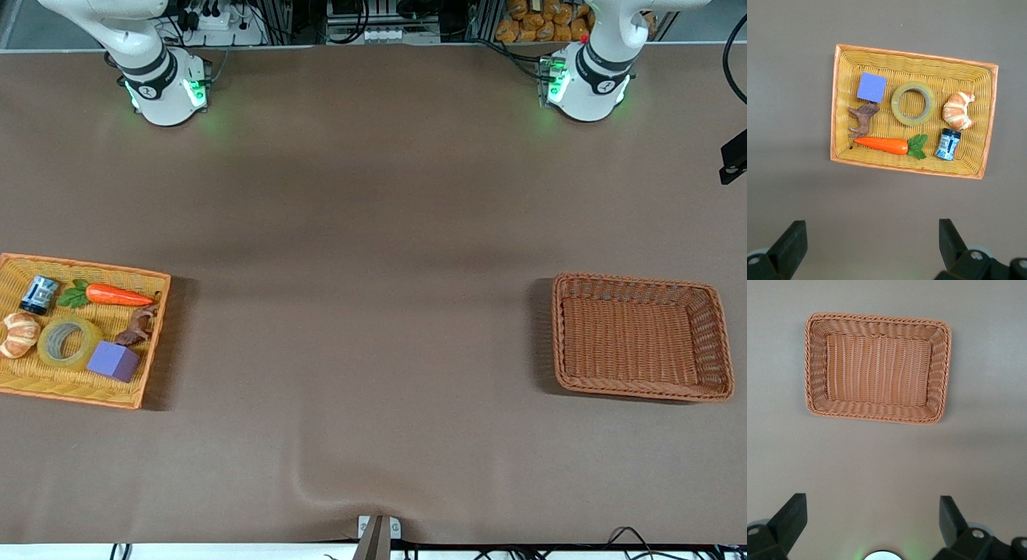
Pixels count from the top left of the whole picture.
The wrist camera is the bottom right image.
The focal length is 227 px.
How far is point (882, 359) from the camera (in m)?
0.60
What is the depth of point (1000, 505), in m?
0.67
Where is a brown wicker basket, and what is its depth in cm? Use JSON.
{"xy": [877, 318], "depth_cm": 52.0}
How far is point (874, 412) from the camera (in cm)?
59.4
